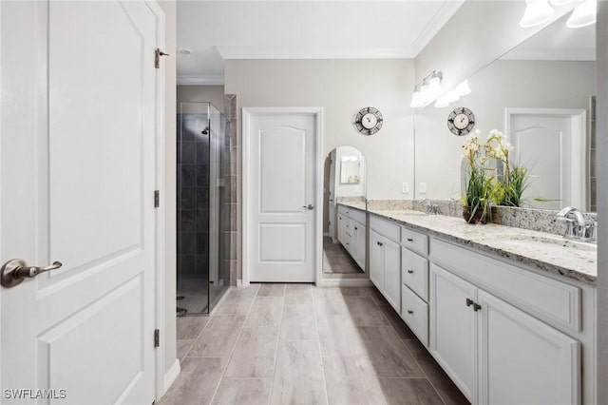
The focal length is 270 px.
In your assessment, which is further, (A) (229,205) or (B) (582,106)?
(A) (229,205)

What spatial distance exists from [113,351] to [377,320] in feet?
6.26

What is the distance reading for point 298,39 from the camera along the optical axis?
9.84ft

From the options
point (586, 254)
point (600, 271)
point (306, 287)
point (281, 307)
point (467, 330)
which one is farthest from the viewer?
point (306, 287)

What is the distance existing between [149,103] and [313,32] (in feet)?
7.08

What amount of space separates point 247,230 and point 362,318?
1585 mm

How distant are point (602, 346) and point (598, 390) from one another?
0.08 metres

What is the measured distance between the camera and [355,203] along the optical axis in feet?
10.5

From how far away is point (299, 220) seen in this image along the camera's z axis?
3.30m

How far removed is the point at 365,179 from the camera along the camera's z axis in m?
3.22

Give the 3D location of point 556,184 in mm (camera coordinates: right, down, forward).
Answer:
(1414, -99, 1538)

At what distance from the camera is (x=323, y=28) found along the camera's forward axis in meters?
2.80

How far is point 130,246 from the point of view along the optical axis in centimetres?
122

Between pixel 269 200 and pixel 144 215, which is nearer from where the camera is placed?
pixel 144 215

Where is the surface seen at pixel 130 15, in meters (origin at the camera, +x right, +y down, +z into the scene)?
(-0.75, -0.81, 1.19)

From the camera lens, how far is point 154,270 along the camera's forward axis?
1.42m

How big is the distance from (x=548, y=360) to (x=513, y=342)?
0.46 feet

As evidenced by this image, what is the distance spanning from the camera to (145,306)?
4.40 ft

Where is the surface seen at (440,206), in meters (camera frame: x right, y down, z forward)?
(1.35, 0.04, 2.71)

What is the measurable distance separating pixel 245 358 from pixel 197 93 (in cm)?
367

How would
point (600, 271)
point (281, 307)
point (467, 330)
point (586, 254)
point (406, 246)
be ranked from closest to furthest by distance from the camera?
point (600, 271), point (586, 254), point (467, 330), point (406, 246), point (281, 307)

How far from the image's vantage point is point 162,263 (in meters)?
1.47
